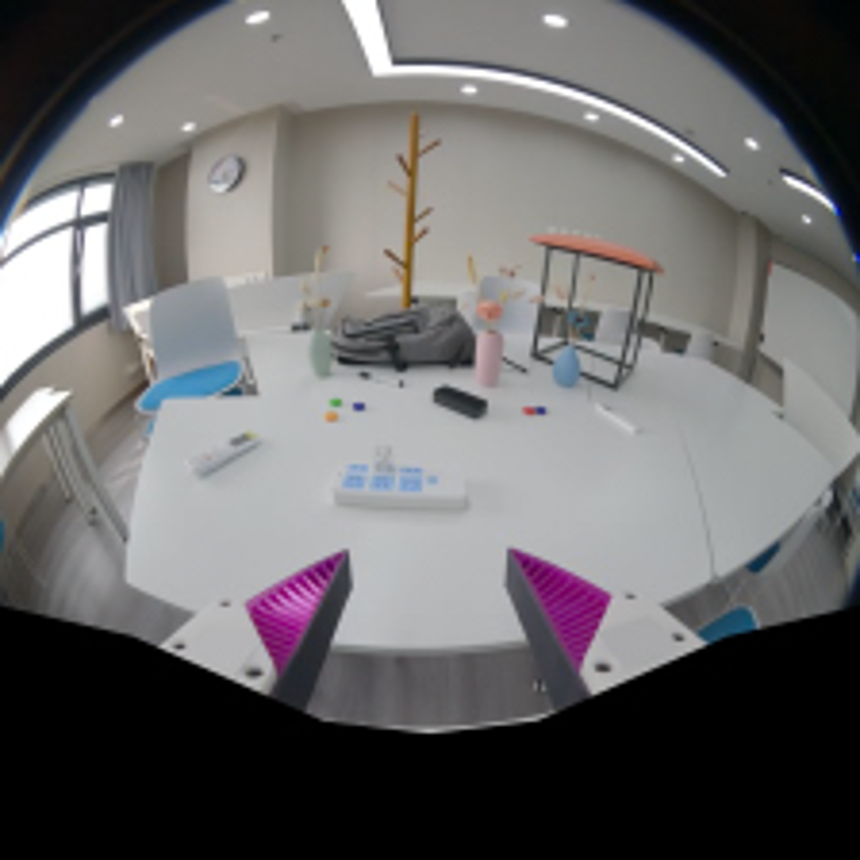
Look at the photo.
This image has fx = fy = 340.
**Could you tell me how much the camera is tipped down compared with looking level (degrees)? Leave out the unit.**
32

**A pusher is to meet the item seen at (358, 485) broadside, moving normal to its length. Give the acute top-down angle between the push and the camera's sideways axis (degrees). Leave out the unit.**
87

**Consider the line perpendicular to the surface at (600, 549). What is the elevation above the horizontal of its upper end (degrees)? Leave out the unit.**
90

